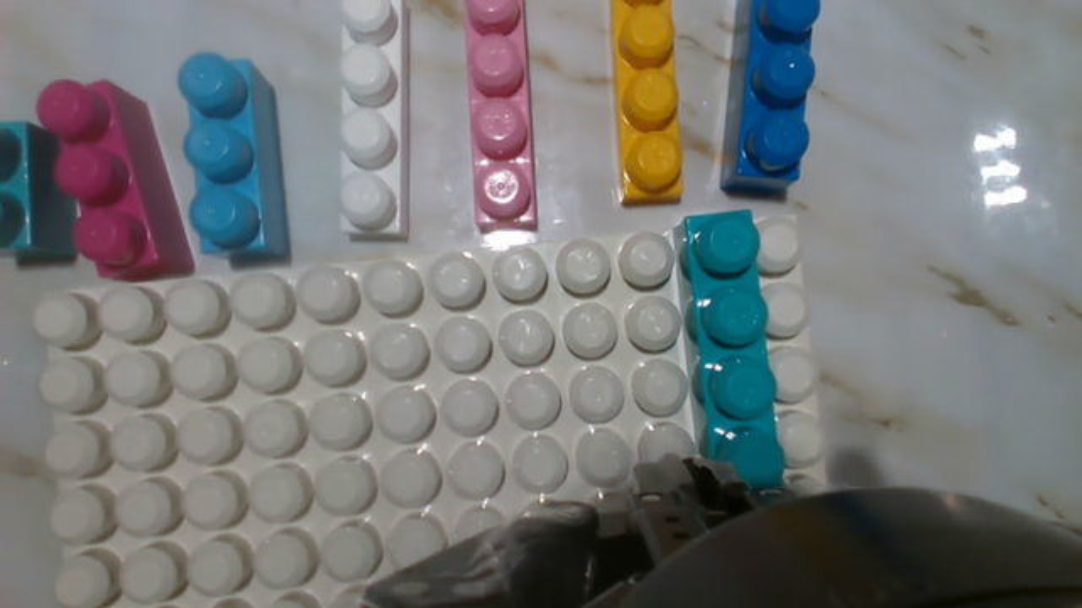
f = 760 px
What's the overall length of the pink brick at (110, 162)?
A: 14.7 centimeters
B: 6.0 centimeters
C: 3.8 centimeters
D: 9.4 centimeters
D
How much distance lies between the pink brick at (110, 162) and the blue four-stud brick at (727, 314), point to point?
A: 59.0 centimeters
B: 29.6 centimeters
C: 117.5 centimeters
B
Depth of the pink brick at (110, 162) from the viewer?
A: 66.5 centimeters
B: 36.3 centimeters
C: 121.8 centimeters
B
